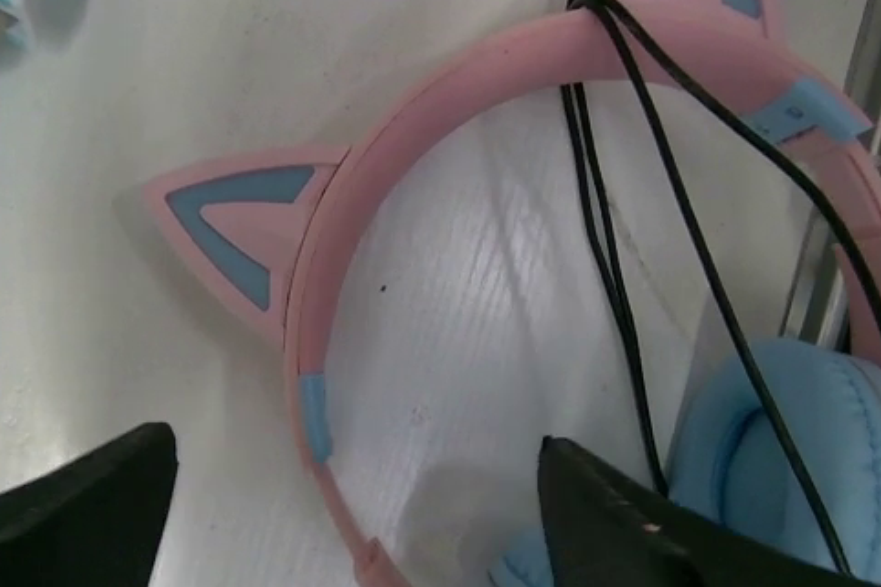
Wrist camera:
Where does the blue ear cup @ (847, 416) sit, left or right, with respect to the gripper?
right
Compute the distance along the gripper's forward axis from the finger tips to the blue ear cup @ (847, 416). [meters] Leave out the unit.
0.020
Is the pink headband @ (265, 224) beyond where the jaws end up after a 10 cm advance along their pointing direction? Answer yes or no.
No
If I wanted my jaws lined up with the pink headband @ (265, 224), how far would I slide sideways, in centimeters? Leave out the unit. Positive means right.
-2.3
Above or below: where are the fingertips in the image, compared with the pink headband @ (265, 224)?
Below
